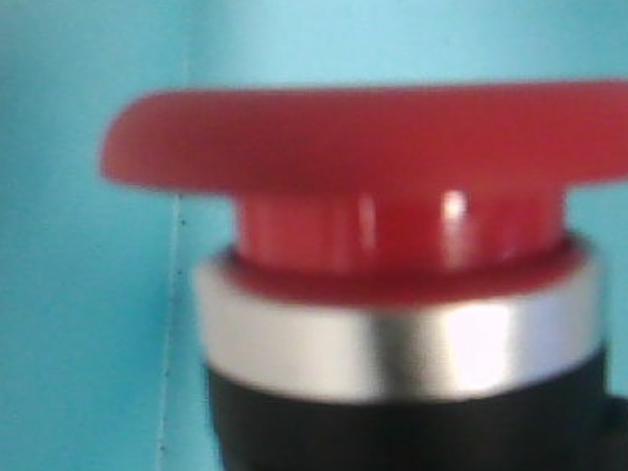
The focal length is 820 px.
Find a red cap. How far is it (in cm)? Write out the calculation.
Pixel: (349, 181)
Edges: (395, 87), (399, 273)
Size in pixels = sqrt((399 - 395)^2 + (273 - 87)^2) = 186 px
Physical size ≈ 1.4 cm
Depth = focal length * physical size / size in pixels = 820 * 1.4 / 186 = 6.2 cm
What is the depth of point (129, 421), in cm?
21.6
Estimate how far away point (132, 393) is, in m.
0.217
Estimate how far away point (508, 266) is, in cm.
6.8
